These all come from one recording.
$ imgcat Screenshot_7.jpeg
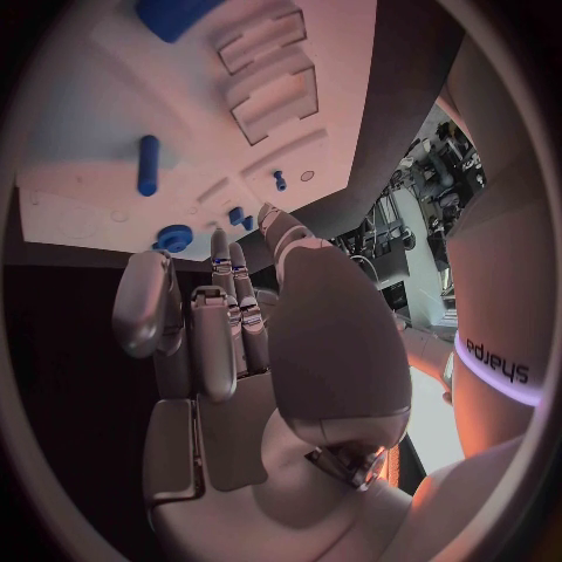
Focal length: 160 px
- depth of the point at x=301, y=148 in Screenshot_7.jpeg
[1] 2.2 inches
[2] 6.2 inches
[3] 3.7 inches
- 2
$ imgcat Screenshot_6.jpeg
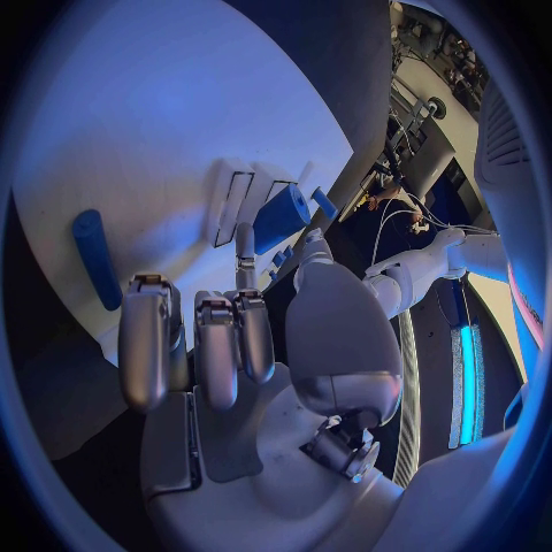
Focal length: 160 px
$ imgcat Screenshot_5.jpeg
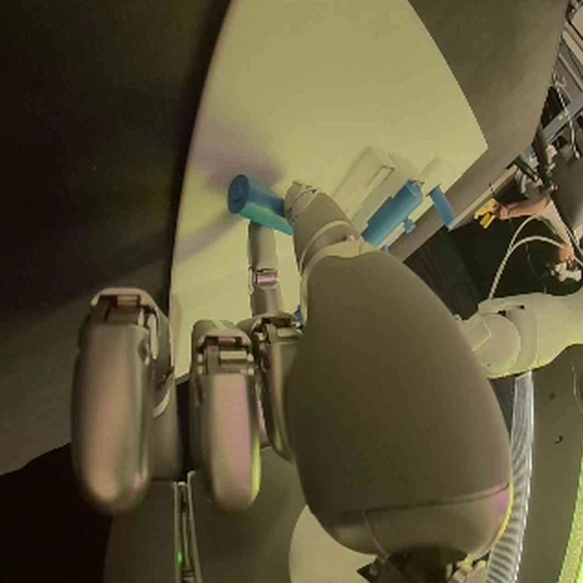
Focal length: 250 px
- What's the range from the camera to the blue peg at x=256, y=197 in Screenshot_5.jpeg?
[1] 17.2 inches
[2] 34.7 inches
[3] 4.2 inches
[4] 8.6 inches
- 3
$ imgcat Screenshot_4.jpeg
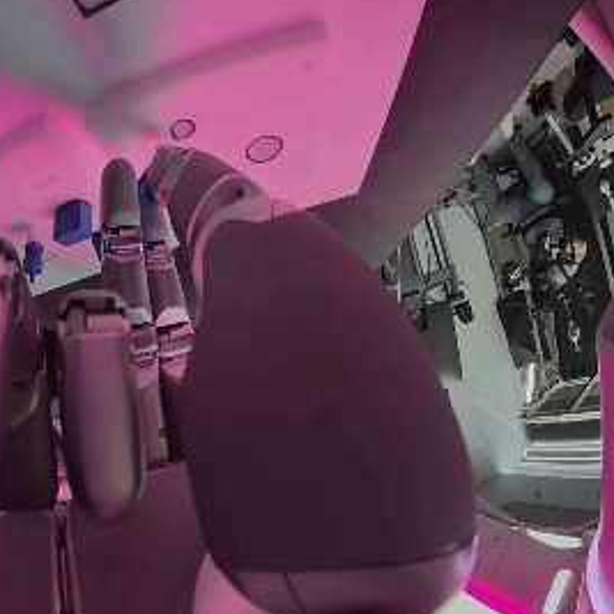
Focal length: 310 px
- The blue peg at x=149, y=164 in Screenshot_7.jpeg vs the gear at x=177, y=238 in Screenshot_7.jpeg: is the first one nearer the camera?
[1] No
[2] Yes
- 2
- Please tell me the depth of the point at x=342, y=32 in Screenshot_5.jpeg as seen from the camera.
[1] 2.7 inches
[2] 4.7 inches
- 1
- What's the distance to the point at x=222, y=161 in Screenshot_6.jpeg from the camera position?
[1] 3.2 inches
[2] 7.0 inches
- 1
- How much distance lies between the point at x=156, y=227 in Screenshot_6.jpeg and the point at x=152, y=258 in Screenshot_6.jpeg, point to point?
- 0.8 inches
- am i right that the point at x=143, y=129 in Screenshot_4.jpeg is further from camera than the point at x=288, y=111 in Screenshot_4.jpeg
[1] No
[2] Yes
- 1
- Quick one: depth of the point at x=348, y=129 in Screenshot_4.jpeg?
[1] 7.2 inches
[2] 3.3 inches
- 1
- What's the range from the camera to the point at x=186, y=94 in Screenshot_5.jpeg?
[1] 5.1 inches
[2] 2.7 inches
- 2
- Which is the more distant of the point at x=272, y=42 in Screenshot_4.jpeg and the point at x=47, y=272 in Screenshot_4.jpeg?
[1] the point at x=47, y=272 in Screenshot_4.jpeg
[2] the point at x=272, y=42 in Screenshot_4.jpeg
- 1
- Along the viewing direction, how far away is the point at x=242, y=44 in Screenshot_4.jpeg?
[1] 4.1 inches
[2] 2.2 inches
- 1
